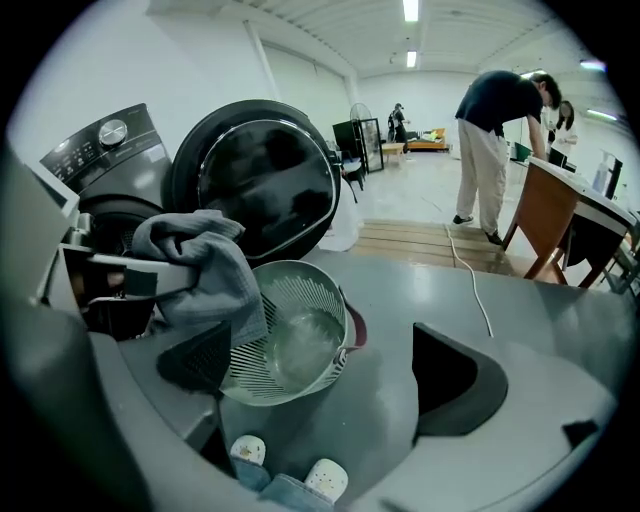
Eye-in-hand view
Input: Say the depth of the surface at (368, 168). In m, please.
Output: About 2.74 m
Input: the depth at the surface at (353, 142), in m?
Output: About 2.25 m
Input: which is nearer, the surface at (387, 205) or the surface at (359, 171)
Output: The surface at (387, 205)
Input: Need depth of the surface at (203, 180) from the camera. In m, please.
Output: About 0.24 m
